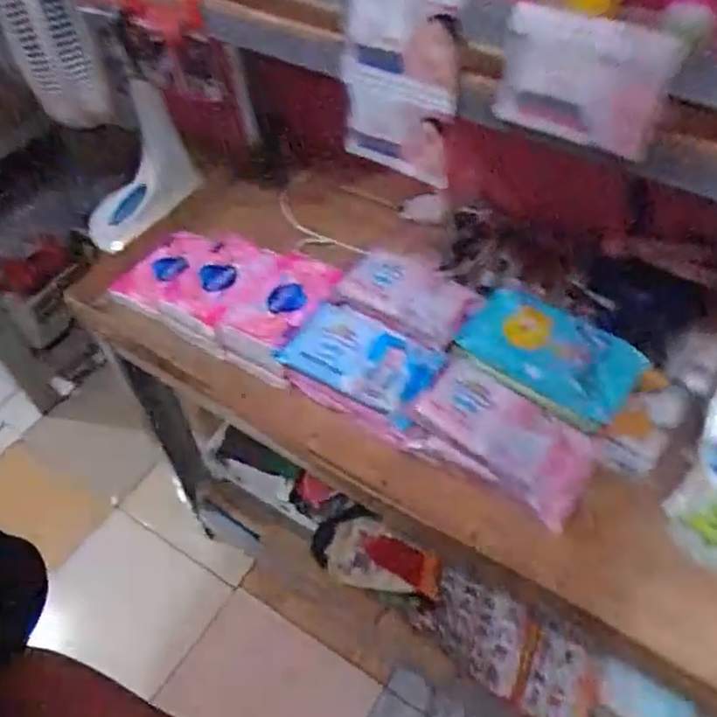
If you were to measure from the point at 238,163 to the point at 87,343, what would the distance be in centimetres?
89.1

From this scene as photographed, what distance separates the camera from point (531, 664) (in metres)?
1.02

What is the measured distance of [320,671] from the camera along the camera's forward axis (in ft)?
4.57

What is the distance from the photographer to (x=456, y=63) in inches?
21.39

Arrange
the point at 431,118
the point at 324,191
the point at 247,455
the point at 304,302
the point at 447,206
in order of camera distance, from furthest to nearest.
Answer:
the point at 247,455 → the point at 324,191 → the point at 447,206 → the point at 304,302 → the point at 431,118

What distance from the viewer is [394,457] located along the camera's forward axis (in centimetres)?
78.7

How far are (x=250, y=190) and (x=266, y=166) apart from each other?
2.73 inches

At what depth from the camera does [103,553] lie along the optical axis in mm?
1605

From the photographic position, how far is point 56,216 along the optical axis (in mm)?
1584

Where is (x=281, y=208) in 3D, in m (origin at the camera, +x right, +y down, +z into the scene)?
(-0.142, -0.276, 1.200)

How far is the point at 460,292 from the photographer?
0.81 metres

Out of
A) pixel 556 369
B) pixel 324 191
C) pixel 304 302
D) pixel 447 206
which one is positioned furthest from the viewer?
pixel 324 191

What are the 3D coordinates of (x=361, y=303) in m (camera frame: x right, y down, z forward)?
(0.004, -0.070, 0.832)

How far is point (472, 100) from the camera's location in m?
0.55

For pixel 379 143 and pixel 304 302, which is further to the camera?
pixel 304 302

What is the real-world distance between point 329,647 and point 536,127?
1.21 metres

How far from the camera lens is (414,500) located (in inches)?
30.17

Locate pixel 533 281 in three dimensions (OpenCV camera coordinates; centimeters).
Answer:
(26.9, -11.9, 100.3)

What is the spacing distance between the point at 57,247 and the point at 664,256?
4.501ft

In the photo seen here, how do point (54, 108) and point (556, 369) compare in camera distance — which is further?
point (54, 108)

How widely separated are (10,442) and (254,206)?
110.2 centimetres

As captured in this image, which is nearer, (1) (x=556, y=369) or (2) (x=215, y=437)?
(1) (x=556, y=369)

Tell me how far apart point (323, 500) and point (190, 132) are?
72.0cm
